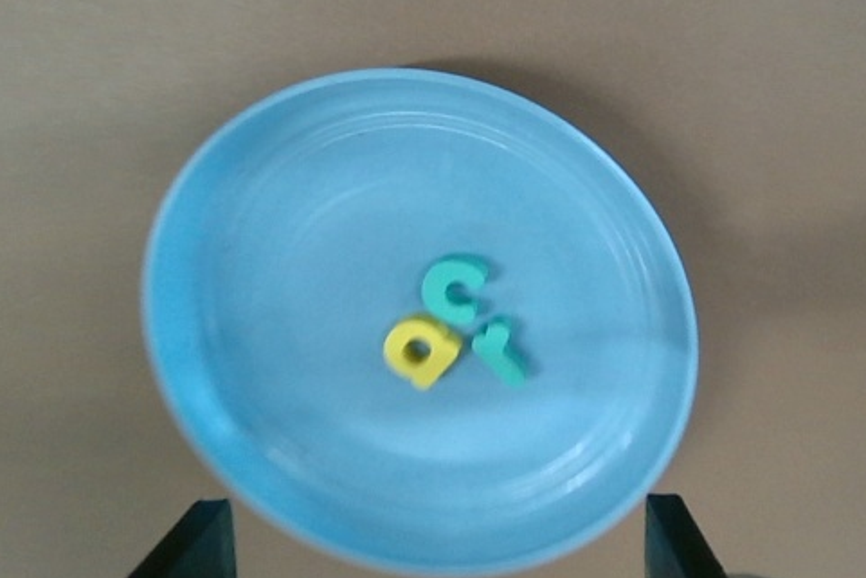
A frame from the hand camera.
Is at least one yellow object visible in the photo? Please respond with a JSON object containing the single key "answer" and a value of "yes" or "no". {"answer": "yes"}
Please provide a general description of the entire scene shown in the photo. A round blue plate rests on a plain brown surface, with three small letter-shaped pieces, two green and one yellow, near its middle. The dark tips of what appears to be a gripper are visible at the bottom left and bottom right of the view.
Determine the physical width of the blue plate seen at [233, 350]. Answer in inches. 7.7in
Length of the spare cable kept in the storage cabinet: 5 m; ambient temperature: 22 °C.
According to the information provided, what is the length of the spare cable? The spare cable is 5 m long.
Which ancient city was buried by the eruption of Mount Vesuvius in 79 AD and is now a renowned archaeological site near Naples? The city was Pompeii.
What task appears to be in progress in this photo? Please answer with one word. Grasping
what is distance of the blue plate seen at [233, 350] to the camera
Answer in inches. 10.7in
